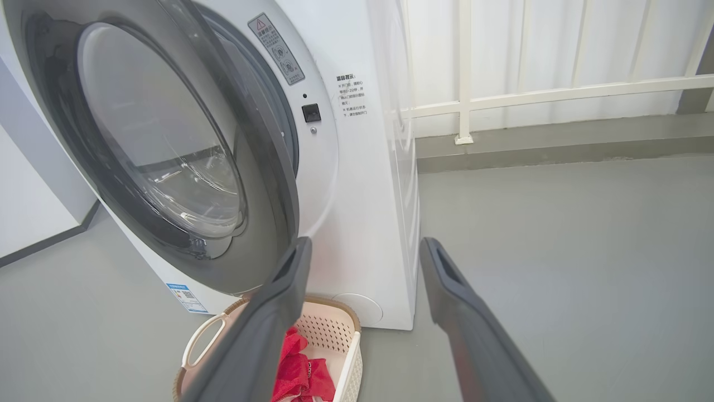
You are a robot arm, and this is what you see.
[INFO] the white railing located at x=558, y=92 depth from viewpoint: 92.9 centimeters
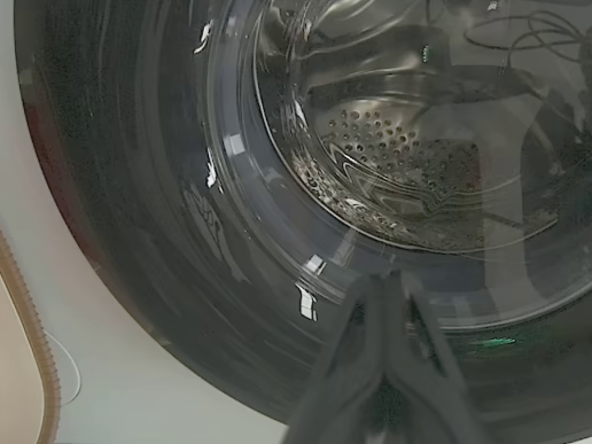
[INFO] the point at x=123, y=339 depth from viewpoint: 46.8 centimeters
